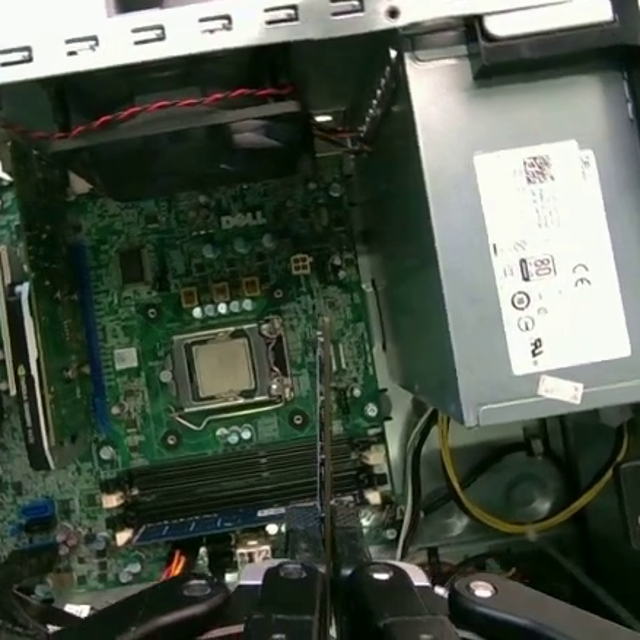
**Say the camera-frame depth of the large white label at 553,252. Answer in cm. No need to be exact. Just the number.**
20

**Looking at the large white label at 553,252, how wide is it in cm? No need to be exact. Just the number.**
4

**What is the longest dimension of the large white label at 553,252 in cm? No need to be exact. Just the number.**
8

